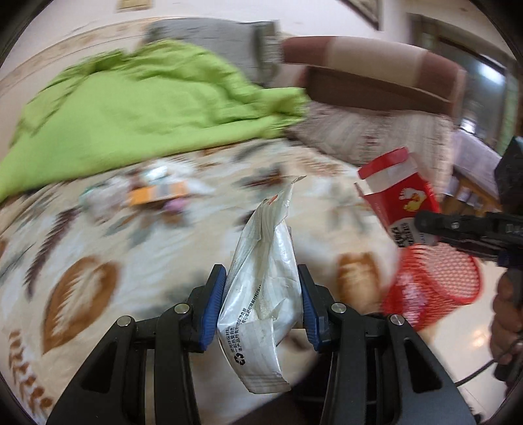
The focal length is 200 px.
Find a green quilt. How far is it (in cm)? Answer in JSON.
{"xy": [147, 114], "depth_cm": 49.7}
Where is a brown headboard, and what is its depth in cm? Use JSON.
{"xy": [376, 72], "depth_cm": 52.2}
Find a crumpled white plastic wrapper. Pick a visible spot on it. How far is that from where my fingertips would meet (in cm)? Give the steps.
Where the fingertips would meet: pixel (260, 270), depth ≈ 13.1 cm
Crumpled white plastic wrapper: pixel (265, 294), depth ≈ 9.5 cm
Ahead = object depth - fingertip depth = 9.5 - 13.1 = -3.6 cm
Right of the fingertips ≈ 0.3 cm
Down from the fingertips ≈ 0.3 cm
Total distance = sqrt(ahead^2 + right^2 + down^2) = sqrt((-3.6)^2 + 0.3^2 + 0.3^2) = 3.6 cm
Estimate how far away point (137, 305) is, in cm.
17.6
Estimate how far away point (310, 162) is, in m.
0.54
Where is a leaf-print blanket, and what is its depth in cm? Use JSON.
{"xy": [98, 262], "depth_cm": 21.0}
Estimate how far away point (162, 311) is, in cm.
17.7
